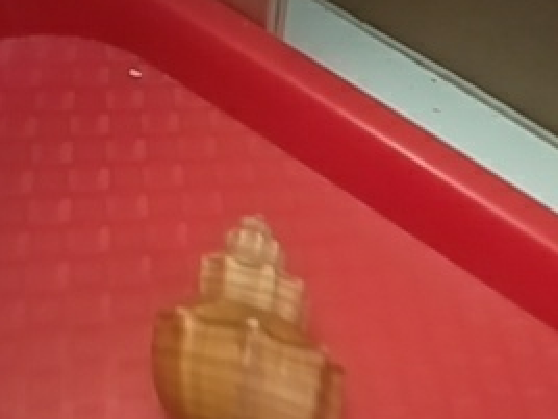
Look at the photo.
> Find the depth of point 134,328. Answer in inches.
6.1
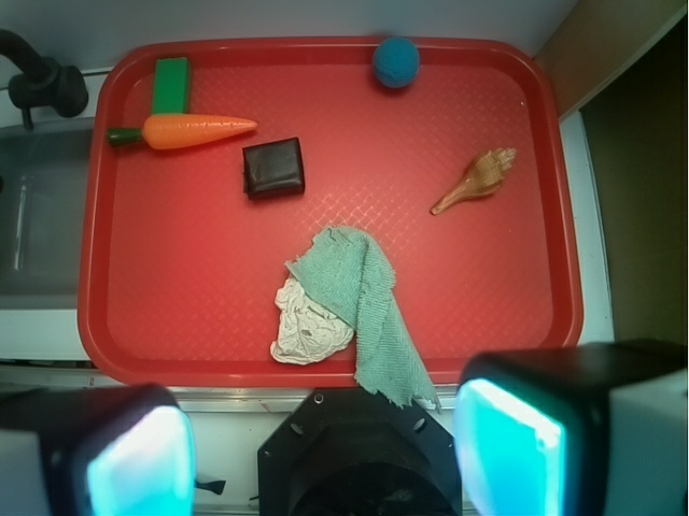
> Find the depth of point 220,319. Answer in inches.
11.8
